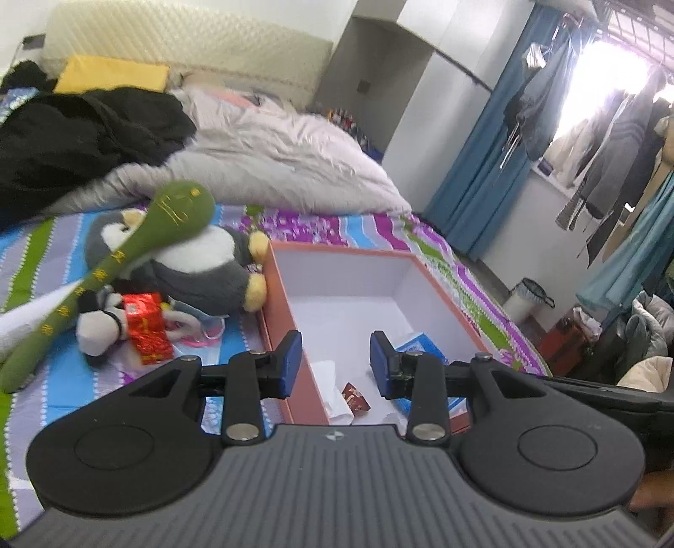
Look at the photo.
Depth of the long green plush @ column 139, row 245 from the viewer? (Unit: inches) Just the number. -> 15.1
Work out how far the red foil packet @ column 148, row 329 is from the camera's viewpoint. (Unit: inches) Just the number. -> 14.6
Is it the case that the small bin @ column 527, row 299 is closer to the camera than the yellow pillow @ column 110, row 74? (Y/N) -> N.
